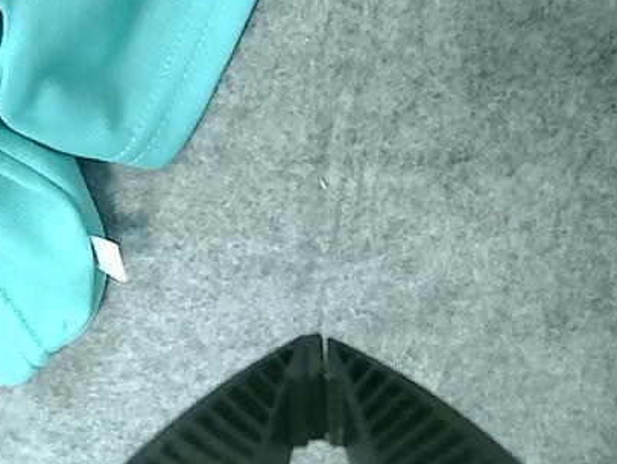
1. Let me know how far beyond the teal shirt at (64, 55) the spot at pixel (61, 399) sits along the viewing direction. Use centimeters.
5.9
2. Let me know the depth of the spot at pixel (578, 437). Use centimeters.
23.2
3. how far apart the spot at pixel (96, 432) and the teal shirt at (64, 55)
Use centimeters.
13.4
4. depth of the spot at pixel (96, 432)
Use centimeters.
25.2
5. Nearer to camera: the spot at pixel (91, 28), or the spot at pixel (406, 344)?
spot at pixel (91, 28)
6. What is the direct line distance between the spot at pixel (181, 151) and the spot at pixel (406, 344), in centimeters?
9.8
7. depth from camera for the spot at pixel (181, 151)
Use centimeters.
22.4
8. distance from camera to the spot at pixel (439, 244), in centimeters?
22.2
